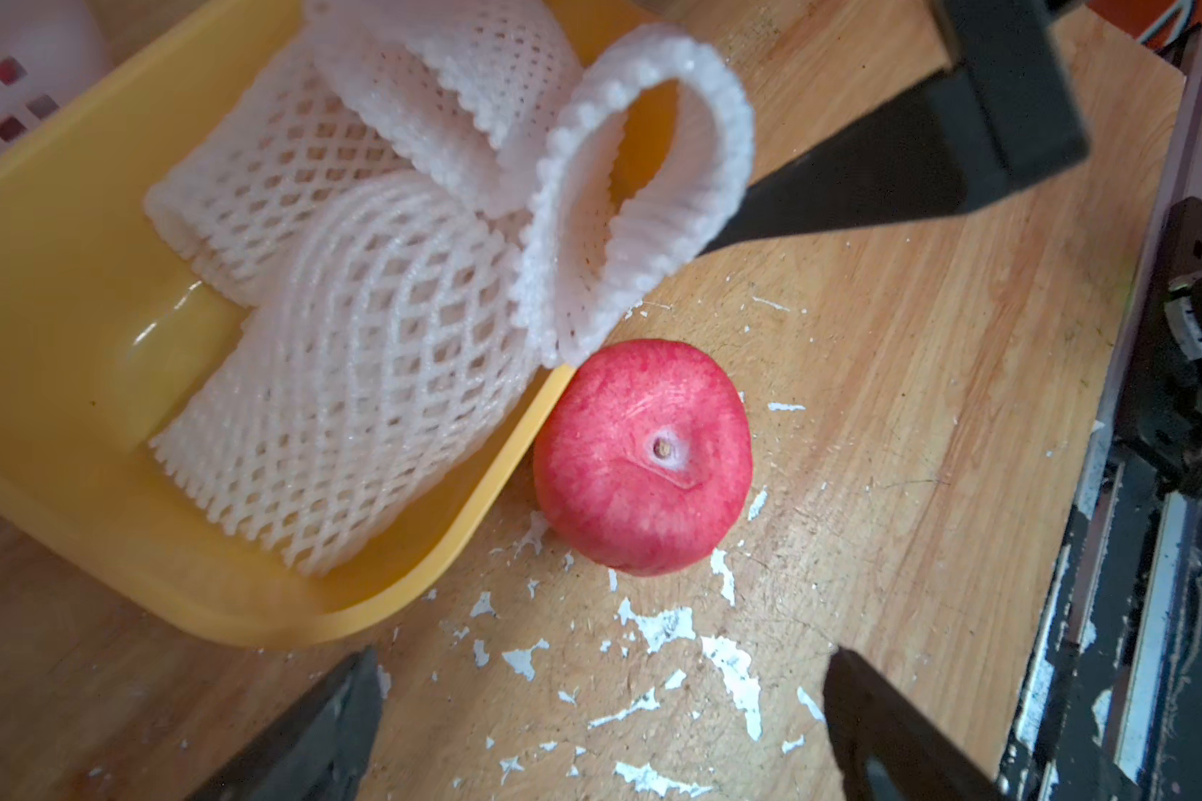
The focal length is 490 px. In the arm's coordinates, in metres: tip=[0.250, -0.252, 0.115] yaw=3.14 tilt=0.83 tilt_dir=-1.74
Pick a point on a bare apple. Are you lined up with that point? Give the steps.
Bare apple: at (645, 464)
Where the gripper would land if lowered straight down: (557, 631)
Offset right in the image ≈ 0.019 m
Offset up in the image ≈ 0.047 m
Image right, in the arm's axes = (cos(yaw), sin(yaw)) = (cos(3.14), sin(3.14)) = (-1.000, 0.002)
Image up, in the arm's axes = (-sin(yaw), cos(yaw)) = (-0.002, -1.000)
Move = offset right * image right + offset up * image up = 0.019 * (-1.000, 0.002) + 0.047 * (-0.002, -1.000) = (-0.019, -0.047) m
New position = tip + move = (0.250, -0.252) + (-0.019, -0.047) = (0.231, -0.299) m
Distance to move = sqrt((-0.019)^2 + (-0.047)^2) = 0.051 m
Lined up (within 0.02 m)? 0.051 >= 0.02, so no
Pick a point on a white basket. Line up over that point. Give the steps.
White basket: at (27, 72)
Where the gripper would land if lowered straight down: (557, 631)
Offset right in the image ≈ -0.157 m
Offset up in the image ≈ 0.140 m
Image right, in the arm's axes = (cos(yaw), sin(yaw)) = (cos(3.14), sin(3.14)) = (-1.000, 0.002)
Image up, in the arm's axes = (-sin(yaw), cos(yaw)) = (-0.002, -1.000)
Move = offset right * image right + offset up * image up = -0.157 * (-1.000, 0.002) + 0.140 * (-0.002, -1.000) = (0.157, -0.140) m
New position = tip + move = (0.250, -0.252) + (0.157, -0.140) = (0.407, -0.392) m
Distance to move = sqrt(0.157^2 + (-0.140)^2) = 0.210 m
Lined up to begin with (within 0.02 m)? 0.210 >= 0.02, so no
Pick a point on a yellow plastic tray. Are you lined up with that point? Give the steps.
Yellow plastic tray: at (61, 333)
Where the gripper would land if lowered straight down: (557, 631)
Offset right in the image ≈ -0.170 m
Offset up in the image ≈ 0.089 m
Image right, in the arm's axes = (cos(yaw), sin(yaw)) = (cos(3.14), sin(3.14)) = (-1.000, 0.002)
Image up, in the arm's axes = (-sin(yaw), cos(yaw)) = (-0.002, -1.000)
Move = offset right * image right + offset up * image up = -0.170 * (-1.000, 0.002) + 0.089 * (-0.002, -1.000) = (0.170, -0.089) m
New position = tip + move = (0.250, -0.252) + (0.170, -0.089) = (0.420, -0.341) m
Distance to move = sqrt(0.170^2 + (-0.089)^2) = 0.192 m
Lined up (within 0.02 m)? 0.192 >= 0.02, so no
